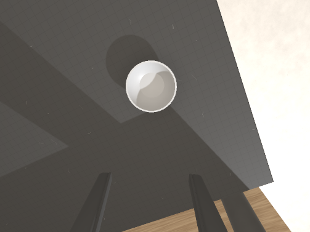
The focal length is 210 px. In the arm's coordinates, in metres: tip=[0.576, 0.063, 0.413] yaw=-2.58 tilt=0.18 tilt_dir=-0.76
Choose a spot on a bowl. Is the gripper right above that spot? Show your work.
Bowl: at (151, 86)
Where the gripper would land: (159, 88)
Gap right in the image ≈ -0.016 m
Gap up in the image ≈ 0.003 m
Image right, in the arm's axes = (cos(yaw), sin(yaw)) = (cos(-2.58), sin(-2.58)) = (-0.846, -0.533)
Image up, in the arm's axes = (-sin(yaw), cos(yaw)) = (0.533, -0.846)
Move = gap right × image right + gap up × image up = -0.016 × (-0.846, -0.533) + 0.003 × (0.533, -0.846) = (0.015, 0.006) m
New position = tip + move = (0.576, 0.063) + (0.015, 0.006) = (0.591, 0.069) m
Length of the move = √(0.015² + 0.006²) = 0.016 m
Lined up (within 0.02 m)? 0.016 < 0.02, so yes
